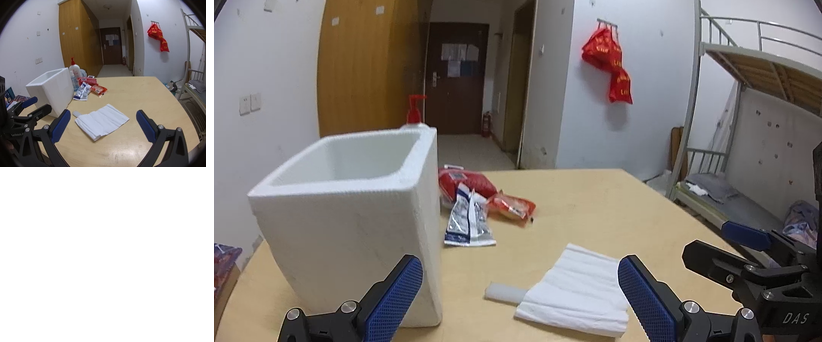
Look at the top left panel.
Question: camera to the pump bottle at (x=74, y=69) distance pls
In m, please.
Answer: approx. 0.48 m

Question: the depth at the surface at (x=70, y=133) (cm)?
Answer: approx. 22 cm

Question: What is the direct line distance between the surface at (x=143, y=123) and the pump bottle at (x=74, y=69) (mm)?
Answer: approx. 492 mm

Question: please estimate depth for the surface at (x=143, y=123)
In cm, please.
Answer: approx. 8 cm

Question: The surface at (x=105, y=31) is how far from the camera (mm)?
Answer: approx. 3284 mm

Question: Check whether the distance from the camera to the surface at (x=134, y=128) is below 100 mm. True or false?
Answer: false

